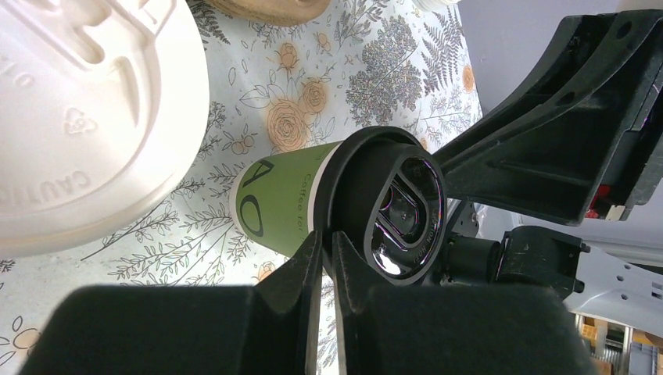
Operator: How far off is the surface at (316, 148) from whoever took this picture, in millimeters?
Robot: ~189mm
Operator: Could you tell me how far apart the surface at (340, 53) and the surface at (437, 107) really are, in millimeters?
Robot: ~192mm
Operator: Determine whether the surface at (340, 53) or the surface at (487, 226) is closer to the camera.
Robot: The surface at (340, 53)
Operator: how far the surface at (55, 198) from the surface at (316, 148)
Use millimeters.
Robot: ~129mm
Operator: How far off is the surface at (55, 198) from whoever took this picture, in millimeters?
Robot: ~74mm
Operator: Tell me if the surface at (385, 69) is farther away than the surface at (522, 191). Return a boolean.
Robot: True
